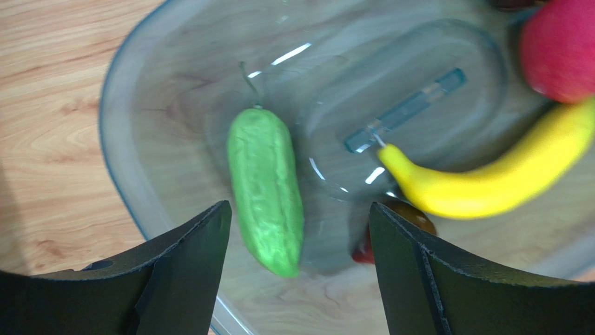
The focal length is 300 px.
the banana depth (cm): 20.5
